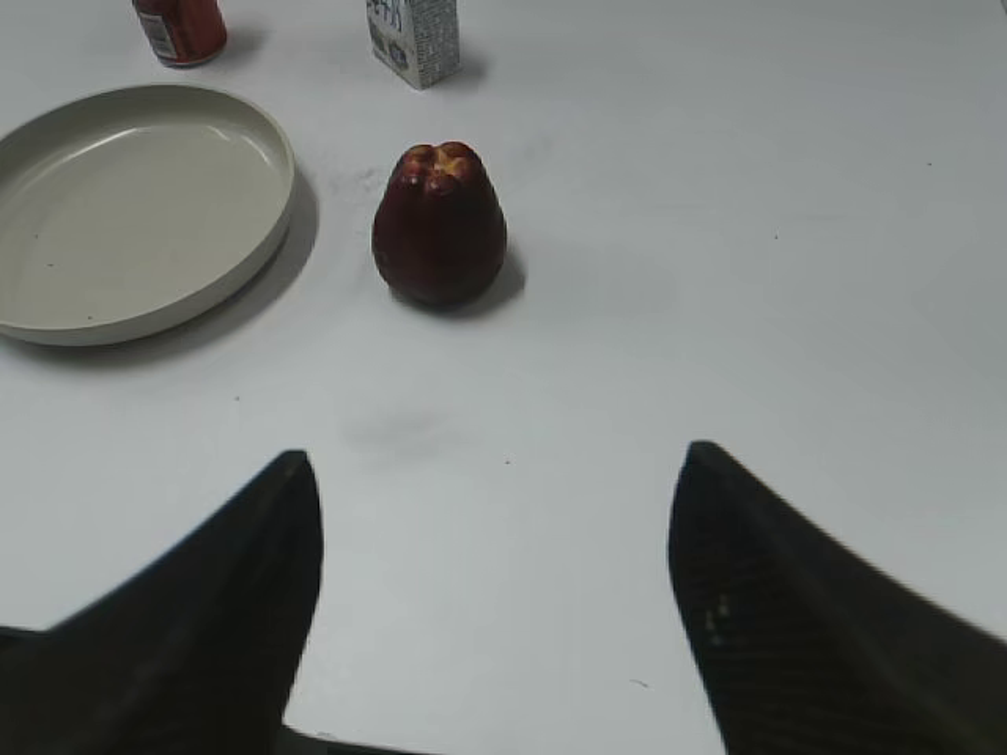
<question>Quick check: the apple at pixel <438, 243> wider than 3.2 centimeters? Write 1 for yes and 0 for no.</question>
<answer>1</answer>
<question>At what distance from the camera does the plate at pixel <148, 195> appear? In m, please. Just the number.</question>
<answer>0.475</answer>
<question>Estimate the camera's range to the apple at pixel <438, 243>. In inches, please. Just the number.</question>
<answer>14.7</answer>
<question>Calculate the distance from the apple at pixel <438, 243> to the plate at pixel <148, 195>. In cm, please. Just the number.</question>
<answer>21.6</answer>
